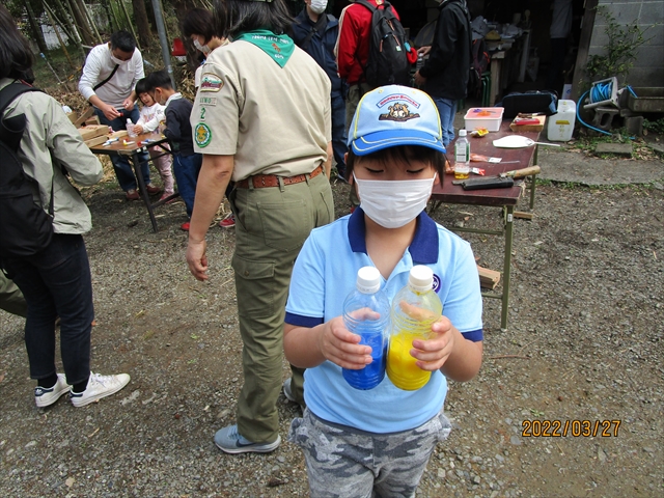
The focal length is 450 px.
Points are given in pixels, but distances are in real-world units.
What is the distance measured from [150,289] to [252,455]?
7.59ft

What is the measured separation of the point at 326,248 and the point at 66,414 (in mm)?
2538

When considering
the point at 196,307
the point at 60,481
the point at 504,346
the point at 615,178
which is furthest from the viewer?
the point at 615,178

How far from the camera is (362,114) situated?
1203 mm

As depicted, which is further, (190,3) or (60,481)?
(190,3)

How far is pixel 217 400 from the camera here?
289cm

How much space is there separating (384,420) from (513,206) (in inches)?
86.0

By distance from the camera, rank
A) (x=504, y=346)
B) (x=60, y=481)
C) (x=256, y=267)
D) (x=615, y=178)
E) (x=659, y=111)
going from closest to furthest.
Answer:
1. (x=256, y=267)
2. (x=60, y=481)
3. (x=504, y=346)
4. (x=615, y=178)
5. (x=659, y=111)

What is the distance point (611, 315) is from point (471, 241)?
5.14 ft

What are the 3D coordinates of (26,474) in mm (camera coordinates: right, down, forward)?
(-1690, 1248, 2498)

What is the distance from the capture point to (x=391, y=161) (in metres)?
1.21

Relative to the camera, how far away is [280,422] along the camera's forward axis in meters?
2.69

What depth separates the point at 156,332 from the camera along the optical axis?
3.62 m

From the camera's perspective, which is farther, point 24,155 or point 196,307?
point 196,307

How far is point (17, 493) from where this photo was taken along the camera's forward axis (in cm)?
240

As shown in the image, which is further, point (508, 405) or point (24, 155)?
point (508, 405)

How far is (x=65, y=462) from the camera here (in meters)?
2.55

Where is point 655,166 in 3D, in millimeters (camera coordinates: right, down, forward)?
(4283, -1093, 5984)

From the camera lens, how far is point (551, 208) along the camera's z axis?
5.25m

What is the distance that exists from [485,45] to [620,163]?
12.0 ft

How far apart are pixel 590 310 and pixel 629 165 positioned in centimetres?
365

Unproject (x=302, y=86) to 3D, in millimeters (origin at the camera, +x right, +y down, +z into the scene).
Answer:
(-134, -733, 2039)

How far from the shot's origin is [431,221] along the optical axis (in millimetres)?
1310
